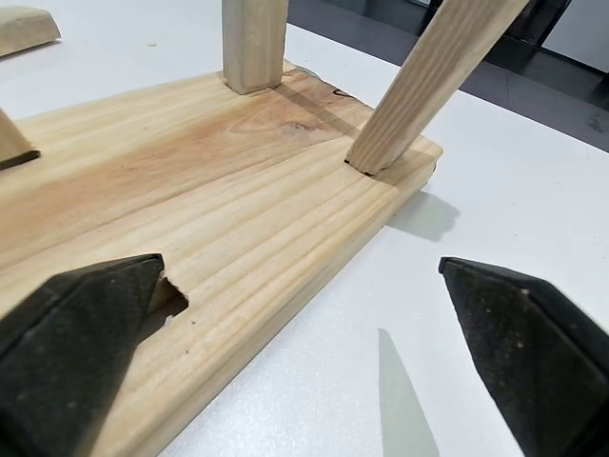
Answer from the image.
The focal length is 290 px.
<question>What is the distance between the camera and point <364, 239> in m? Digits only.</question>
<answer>0.144</answer>
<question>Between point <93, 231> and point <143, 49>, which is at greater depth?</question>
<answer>point <143, 49></answer>
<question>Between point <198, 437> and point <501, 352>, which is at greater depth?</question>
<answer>point <198, 437></answer>
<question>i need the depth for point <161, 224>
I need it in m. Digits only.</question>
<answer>0.114</answer>
